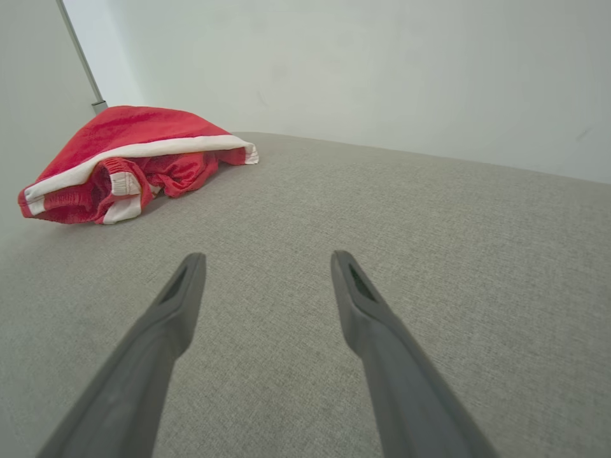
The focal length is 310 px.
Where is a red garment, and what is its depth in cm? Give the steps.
Location: (144, 150)
Opposite edges: (20, 207), (210, 123)
Apparent size = √((210 - 20)² + (207 - 123)²) = 208 px
Physical size ≈ 23.4 cm
Distance = focal length × physical size / apparent size = 310 × 23.4 / 208 = 34.9 cm
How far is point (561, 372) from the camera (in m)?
0.150
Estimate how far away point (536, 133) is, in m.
0.432
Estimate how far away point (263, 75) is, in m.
0.690
